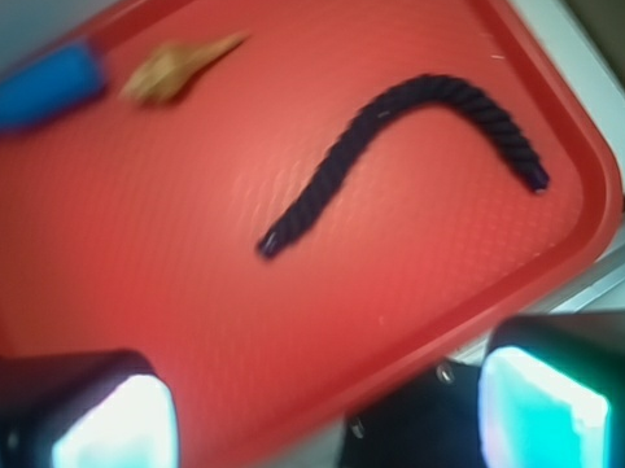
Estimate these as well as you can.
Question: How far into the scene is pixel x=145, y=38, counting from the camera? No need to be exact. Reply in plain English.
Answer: Looks like 31cm.

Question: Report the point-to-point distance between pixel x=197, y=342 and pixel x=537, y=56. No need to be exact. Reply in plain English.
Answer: Best guess: 29cm.

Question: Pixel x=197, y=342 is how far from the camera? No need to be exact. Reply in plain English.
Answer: Around 28cm.

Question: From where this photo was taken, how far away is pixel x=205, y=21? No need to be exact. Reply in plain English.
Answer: 30cm from the camera.

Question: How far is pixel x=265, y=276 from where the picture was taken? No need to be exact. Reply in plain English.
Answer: Its depth is about 28cm.

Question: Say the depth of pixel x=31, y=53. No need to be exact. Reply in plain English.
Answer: About 31cm.

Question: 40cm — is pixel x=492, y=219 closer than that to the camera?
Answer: Yes

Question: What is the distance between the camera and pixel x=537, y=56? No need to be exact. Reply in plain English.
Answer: Around 27cm.

